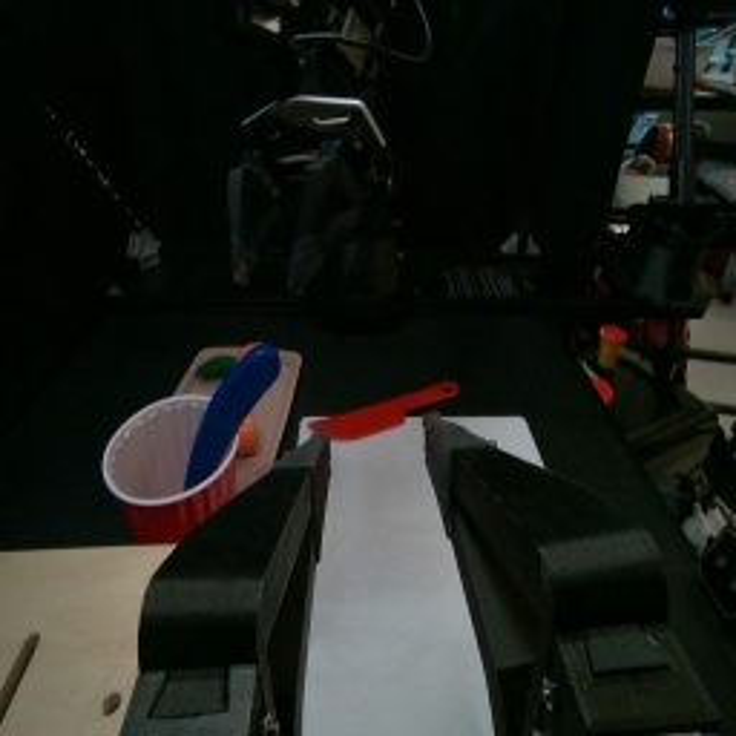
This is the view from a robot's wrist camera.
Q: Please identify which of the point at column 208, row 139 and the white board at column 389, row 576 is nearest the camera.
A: the white board at column 389, row 576
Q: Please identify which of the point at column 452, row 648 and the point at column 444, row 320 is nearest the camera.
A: the point at column 452, row 648
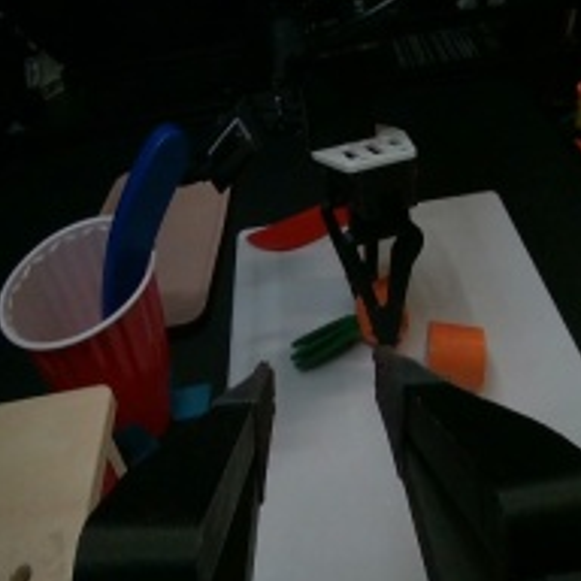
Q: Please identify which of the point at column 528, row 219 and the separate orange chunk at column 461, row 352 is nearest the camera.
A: the separate orange chunk at column 461, row 352
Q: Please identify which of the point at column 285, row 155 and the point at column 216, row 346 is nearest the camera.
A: the point at column 216, row 346
